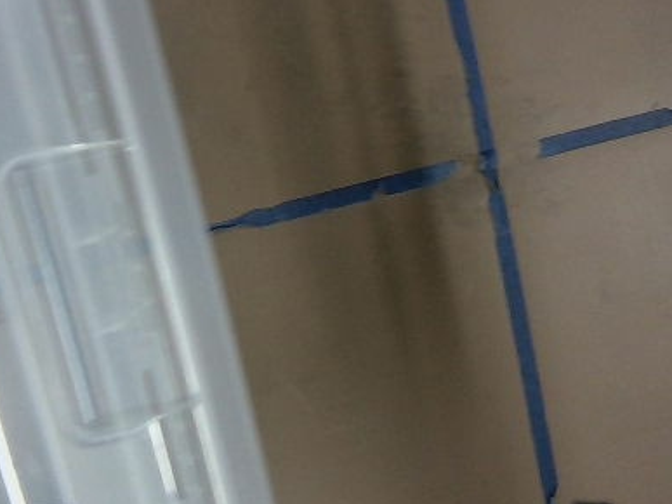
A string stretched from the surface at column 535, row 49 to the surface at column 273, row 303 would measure 0.190 m.
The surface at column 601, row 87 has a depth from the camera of 0.436 m.
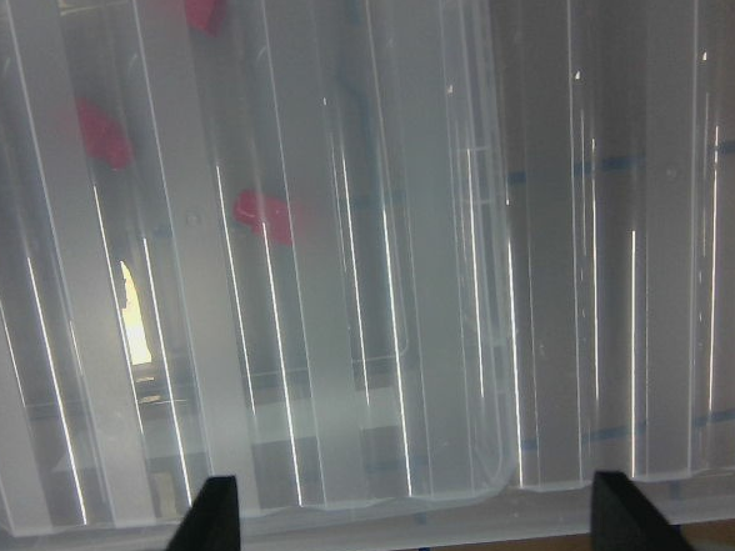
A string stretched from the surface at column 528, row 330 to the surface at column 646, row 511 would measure 0.383 m.
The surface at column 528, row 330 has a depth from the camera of 0.498 m.
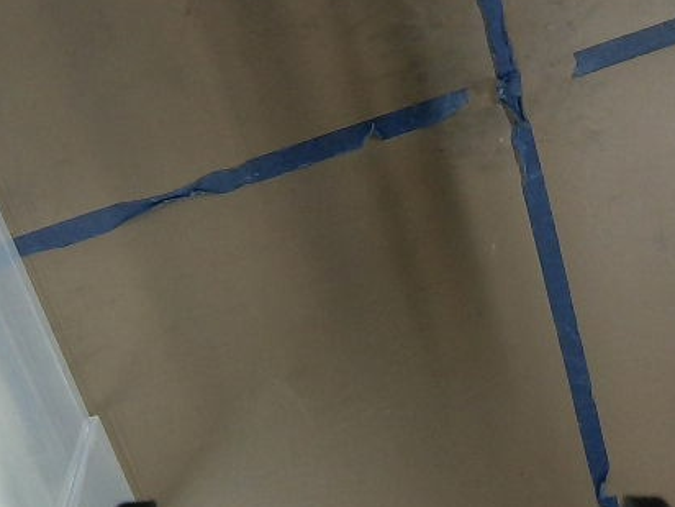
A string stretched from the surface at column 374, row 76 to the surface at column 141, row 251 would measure 0.119 m.
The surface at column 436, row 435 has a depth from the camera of 0.351 m.
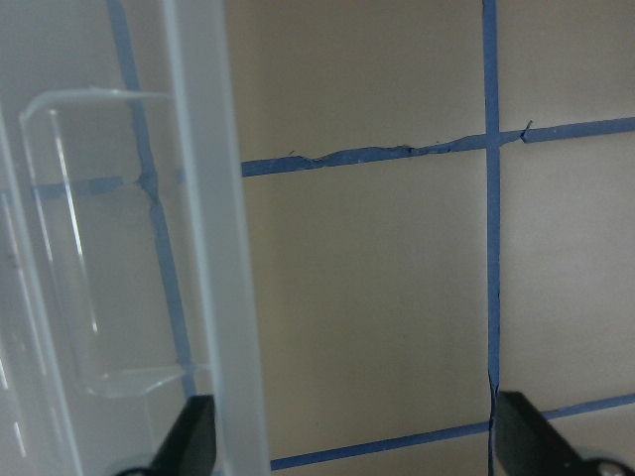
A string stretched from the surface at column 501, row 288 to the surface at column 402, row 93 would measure 0.169 m.
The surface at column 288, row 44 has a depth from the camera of 0.296 m.
